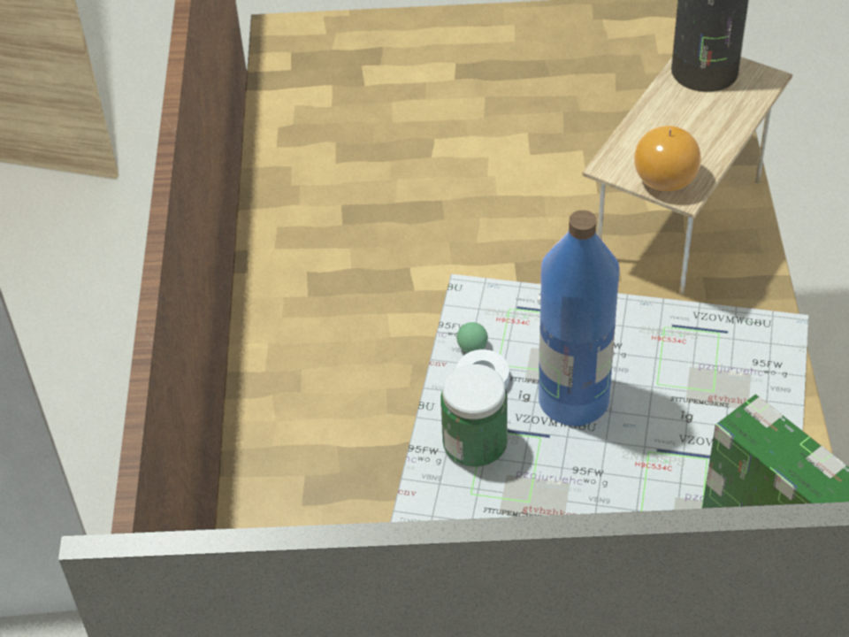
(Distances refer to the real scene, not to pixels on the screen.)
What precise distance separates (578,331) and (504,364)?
0.196m

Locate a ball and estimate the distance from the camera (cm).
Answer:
(472,337), 202.1 cm

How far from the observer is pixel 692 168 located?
1937mm

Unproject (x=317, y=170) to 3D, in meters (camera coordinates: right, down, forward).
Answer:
(-0.150, -0.209, 2.285)

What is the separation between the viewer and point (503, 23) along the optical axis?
2483 mm

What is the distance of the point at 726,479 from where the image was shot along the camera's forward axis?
174.6cm

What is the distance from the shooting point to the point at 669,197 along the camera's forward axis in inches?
77.67

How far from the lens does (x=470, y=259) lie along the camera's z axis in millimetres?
2160

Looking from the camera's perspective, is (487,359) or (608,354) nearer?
(608,354)

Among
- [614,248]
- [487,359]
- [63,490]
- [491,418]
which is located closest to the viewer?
[491,418]

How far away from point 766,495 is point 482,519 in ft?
1.965

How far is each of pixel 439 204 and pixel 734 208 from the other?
40.1cm

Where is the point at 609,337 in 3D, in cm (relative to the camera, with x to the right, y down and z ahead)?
(21.4, 2.2, 187.1)

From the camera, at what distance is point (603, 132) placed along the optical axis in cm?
231.4

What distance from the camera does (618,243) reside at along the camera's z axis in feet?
7.116

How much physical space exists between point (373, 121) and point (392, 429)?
56.0cm

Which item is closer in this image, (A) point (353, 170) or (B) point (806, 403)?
(B) point (806, 403)

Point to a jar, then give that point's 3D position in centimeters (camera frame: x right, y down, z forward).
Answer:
[474,415], at (5.7, 11.1, 185.7)

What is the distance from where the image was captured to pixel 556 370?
6.237ft
